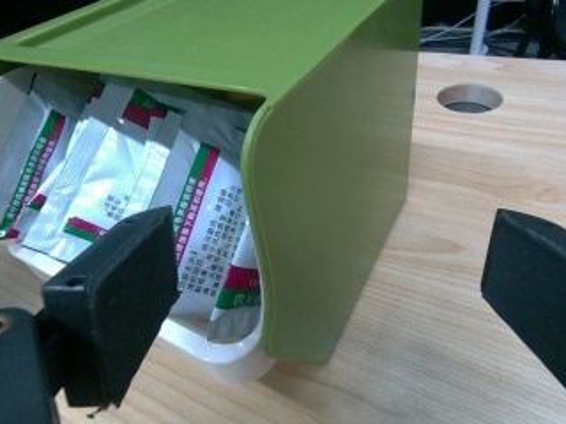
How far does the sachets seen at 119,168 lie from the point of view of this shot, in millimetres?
150 mm, roughly.
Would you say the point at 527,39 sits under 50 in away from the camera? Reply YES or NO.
YES
